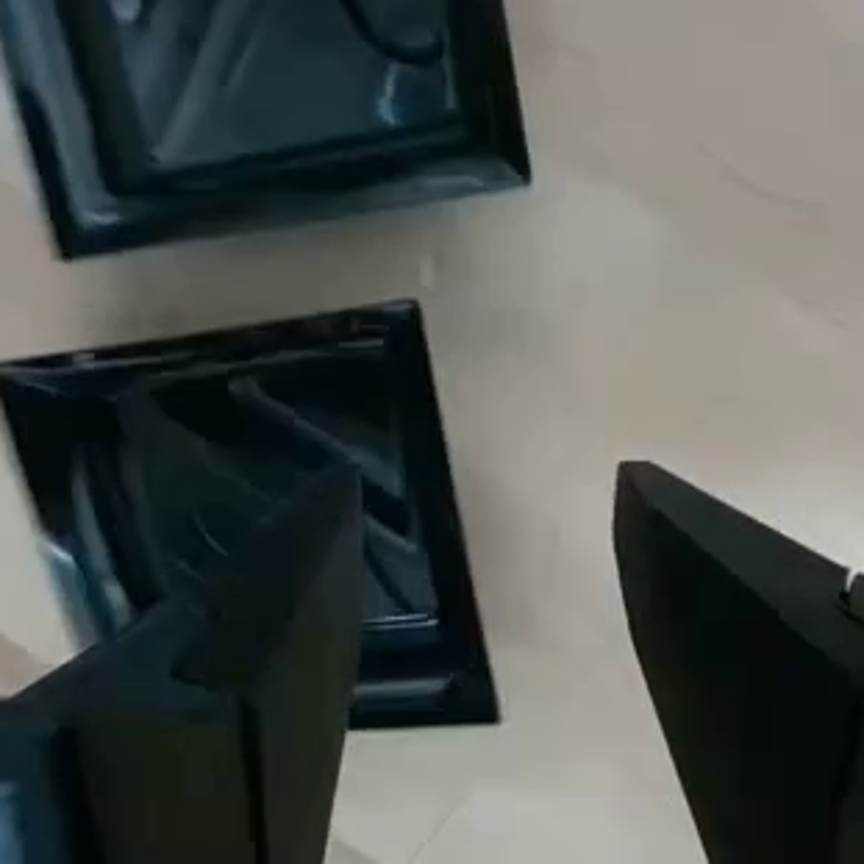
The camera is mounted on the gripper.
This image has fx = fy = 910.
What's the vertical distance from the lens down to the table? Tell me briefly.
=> The camera is at 0.121 m.
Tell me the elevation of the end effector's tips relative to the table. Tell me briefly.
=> The tips are 0.022 m up.
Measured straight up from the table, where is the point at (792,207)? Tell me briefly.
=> Its height is 0.000 m.
